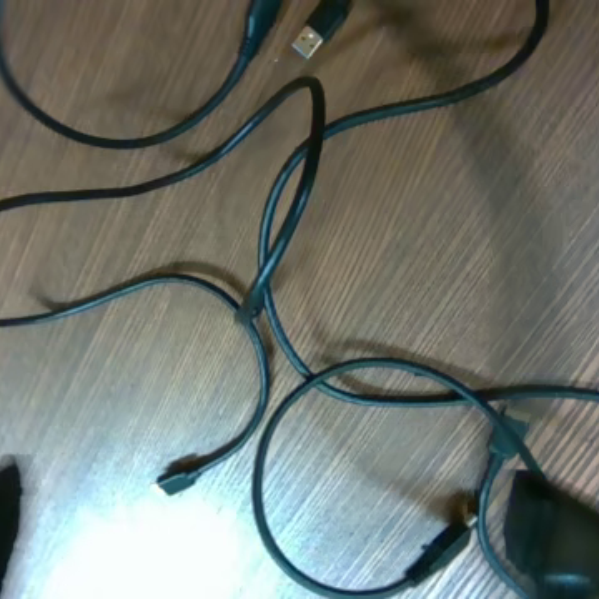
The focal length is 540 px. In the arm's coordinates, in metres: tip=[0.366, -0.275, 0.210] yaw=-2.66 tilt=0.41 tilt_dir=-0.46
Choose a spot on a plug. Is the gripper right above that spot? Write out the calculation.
Plug: pixel (318, 27)
Spot straight below the gripper: (369, 323)
Error right in the image ≈ -0.030 m
Error up in the image ≈ 0.162 m
Image right, in the arm's axes = (cos(yaw), sin(yaw)) = (cos(-2.66), sin(-2.66)) = (-0.886, -0.463)
Image up, in the arm's axes = (-sin(yaw), cos(yaw)) = (0.463, -0.886)
Move = error right × image right + error up × image up = -0.030 × (-0.886, -0.463) + 0.162 × (0.463, -0.886) = (0.102, -0.130) m
New position = tip + move = (0.366, -0.275) + (0.102, -0.130) = (0.468, -0.405) m
Distance to move = √(0.102² + (-0.130)²) = 0.165 m
Lined up (within 0.02 m)? 0.165 ≥ 0.02, so no
